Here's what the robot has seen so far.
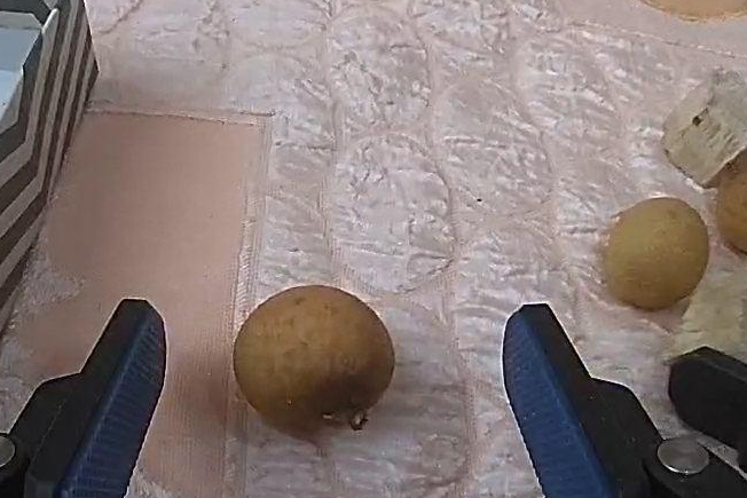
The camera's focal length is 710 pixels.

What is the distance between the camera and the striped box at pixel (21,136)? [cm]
Approximately 12.9 centimetres.

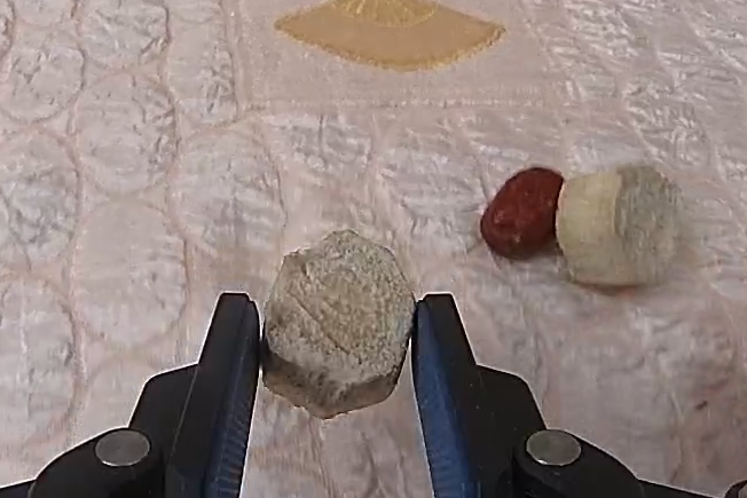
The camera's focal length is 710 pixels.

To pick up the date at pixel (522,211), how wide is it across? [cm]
Approximately 1.8 centimetres.

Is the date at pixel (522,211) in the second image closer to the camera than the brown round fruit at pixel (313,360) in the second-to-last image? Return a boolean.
False

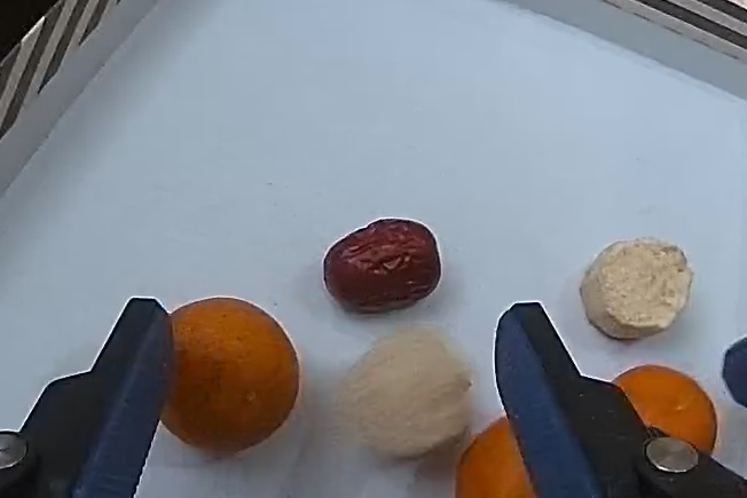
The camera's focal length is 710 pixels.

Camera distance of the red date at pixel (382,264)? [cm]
Approximately 15.9 centimetres.

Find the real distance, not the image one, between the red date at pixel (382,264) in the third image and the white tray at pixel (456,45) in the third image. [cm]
Approximately 9.7 centimetres.

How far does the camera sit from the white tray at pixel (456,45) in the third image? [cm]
Approximately 22.9 centimetres.

